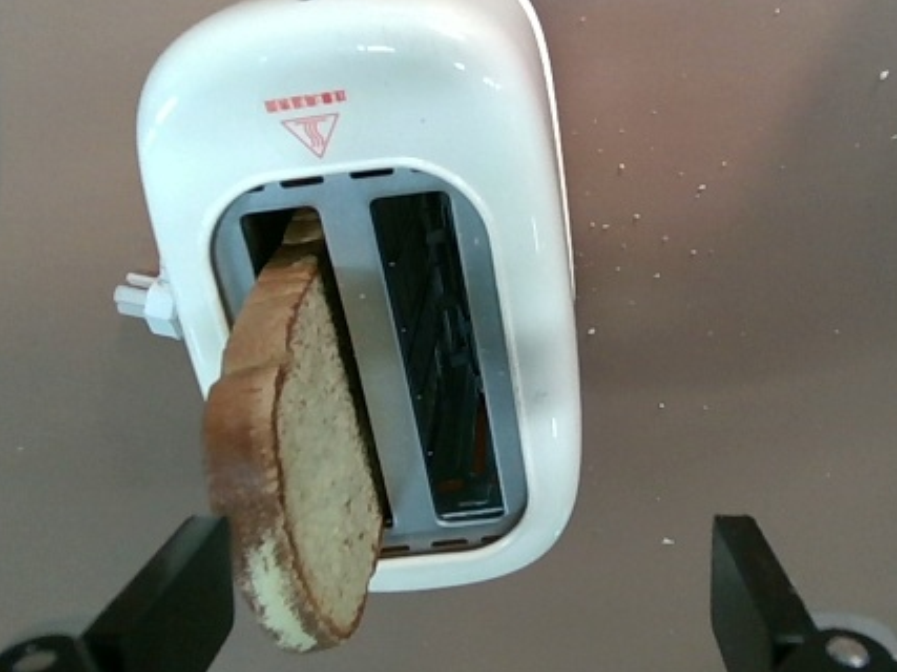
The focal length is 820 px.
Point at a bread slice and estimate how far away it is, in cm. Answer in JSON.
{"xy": [288, 446], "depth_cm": 21.8}
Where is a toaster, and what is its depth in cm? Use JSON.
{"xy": [372, 95], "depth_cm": 23.4}
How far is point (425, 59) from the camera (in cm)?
23.1
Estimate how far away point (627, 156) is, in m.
0.41
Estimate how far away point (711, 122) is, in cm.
40.6
